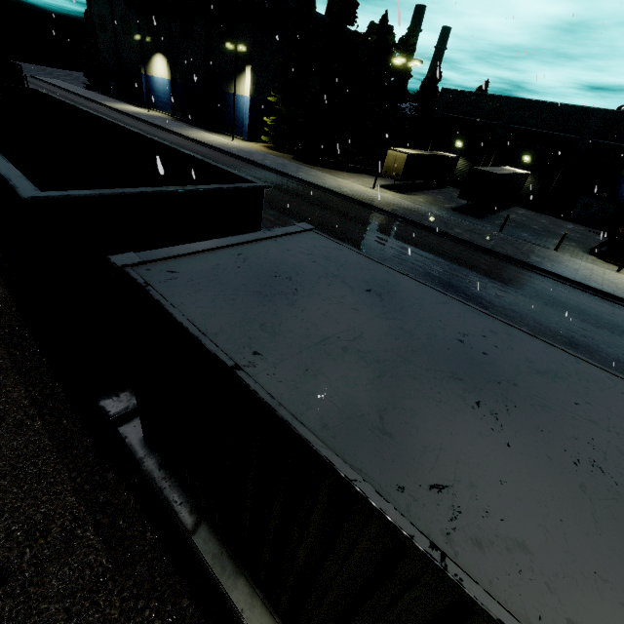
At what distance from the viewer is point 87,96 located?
184ft

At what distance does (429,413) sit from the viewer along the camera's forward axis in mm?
1878

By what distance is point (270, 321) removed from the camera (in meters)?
2.38

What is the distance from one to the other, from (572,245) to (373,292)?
99.5 ft

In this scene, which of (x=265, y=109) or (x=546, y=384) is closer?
(x=546, y=384)

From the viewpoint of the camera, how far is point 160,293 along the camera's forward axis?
241 centimetres

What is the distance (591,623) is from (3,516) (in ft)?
21.3

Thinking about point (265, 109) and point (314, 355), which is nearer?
point (314, 355)

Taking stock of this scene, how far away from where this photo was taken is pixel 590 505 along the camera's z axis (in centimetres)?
156

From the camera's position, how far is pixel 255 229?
5.28 metres

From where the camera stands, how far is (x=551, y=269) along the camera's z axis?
59.4 feet

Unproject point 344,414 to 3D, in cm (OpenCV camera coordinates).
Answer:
(18, 58, 176)

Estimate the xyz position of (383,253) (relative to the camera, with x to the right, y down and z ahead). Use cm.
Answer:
(378, -311, 1644)

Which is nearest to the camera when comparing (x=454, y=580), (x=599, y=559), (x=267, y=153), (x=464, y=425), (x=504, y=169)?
(x=454, y=580)

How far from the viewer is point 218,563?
3127mm

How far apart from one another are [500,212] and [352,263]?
3519cm

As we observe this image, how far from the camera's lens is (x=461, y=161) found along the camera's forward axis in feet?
129

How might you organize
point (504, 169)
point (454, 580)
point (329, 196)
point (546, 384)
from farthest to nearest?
point (504, 169), point (329, 196), point (546, 384), point (454, 580)

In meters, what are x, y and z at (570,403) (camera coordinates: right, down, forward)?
(1.81, 0.64, 2.18)

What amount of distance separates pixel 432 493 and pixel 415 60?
31.6 m

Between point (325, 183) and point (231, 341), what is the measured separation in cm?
2803

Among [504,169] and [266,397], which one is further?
[504,169]

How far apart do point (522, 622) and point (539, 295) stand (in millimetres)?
17548
